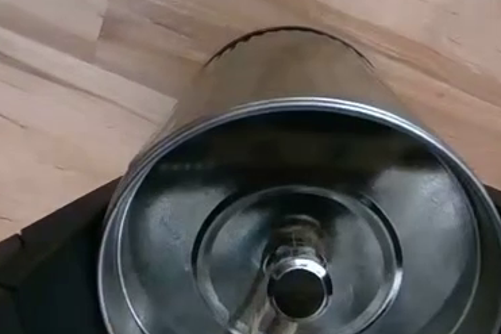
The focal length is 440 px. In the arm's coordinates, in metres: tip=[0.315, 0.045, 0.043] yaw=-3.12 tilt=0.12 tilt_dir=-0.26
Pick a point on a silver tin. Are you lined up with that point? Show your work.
Silver tin: pixel (303, 238)
Spot straight below the gripper: (298, 192)
Error right in the image ≈ 0.001 m
Error up in the image ≈ 0.010 m, ignoring height (the point only appears below the landing spot because of the viewpoint)
Image right, in the arm's axes = (cos(yaw), sin(yaw)) = (cos(-3.12), sin(-3.12)) = (-1.000, -0.022)
Image up, in the arm's axes = (-sin(yaw), cos(yaw)) = (0.022, -1.000)
Move = error right * image right + error up * image up = 0.001 * (-1.000, -0.022) + 0.010 * (0.022, -1.000) = (-0.001, -0.010) m
Target = tip + move = (0.315, 0.045) + (-0.001, -0.010) = (0.314, 0.035) m
Length of the move = sqrt((-0.001)^2 + (-0.010)^2) = 0.010 m
Lined up (within 0.02 m)? 0.010 < 0.02, so yes
